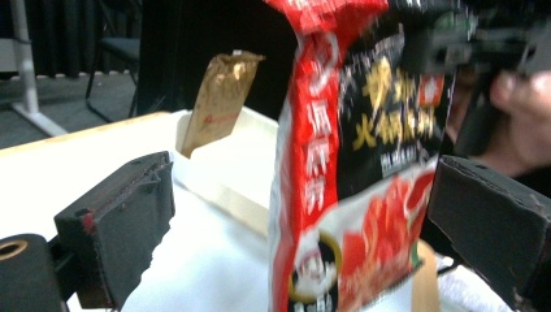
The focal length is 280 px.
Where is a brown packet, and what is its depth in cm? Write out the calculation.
Position in the image: (228, 78)
Edge pixels: (198, 146), (240, 51)
Apparent size = √((240 − 198)² + (146 − 51)²) = 104 px
Actual size ≈ 13.2 cm
Depth = focal length × actual size ÷ apparent size = 280 × 13.2 ÷ 104 = 35.5 cm
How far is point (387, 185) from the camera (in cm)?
17.5
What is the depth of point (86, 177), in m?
0.352
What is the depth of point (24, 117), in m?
1.490
